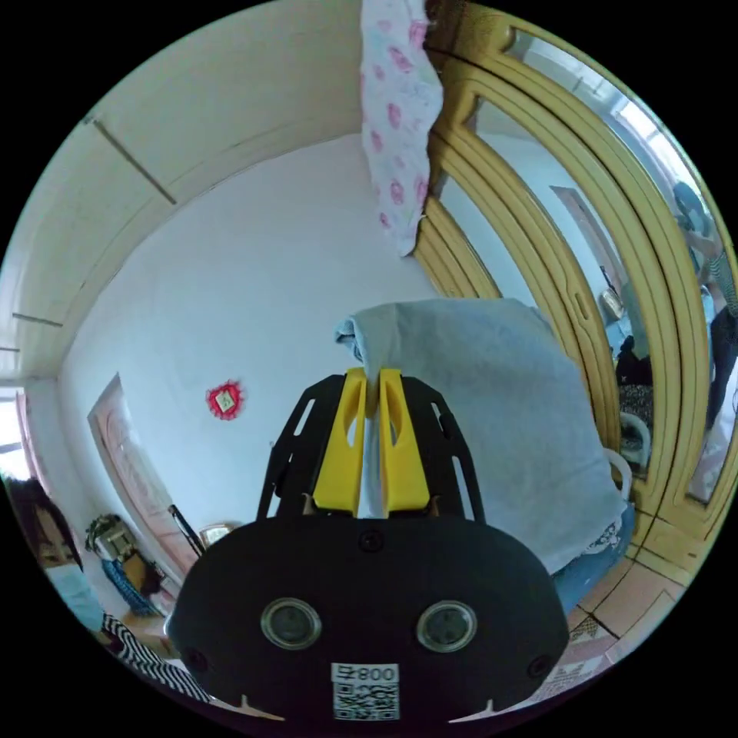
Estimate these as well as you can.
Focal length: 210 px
point (297,304) depth value: 132 centimetres
point (263,311) camera range: 131 centimetres
point (305,307) distance from lens: 133 centimetres
Distance (point (221,508), point (305,307)): 166 centimetres
point (263,311) → point (264,303) length: 6 centimetres
depth of point (425,295): 138 centimetres
point (187,396) ↔ point (425,295) distance: 188 centimetres
